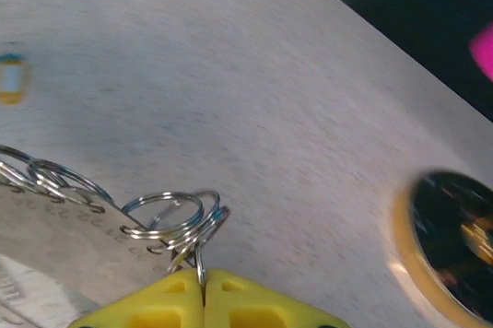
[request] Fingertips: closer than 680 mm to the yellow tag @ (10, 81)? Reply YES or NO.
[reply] YES
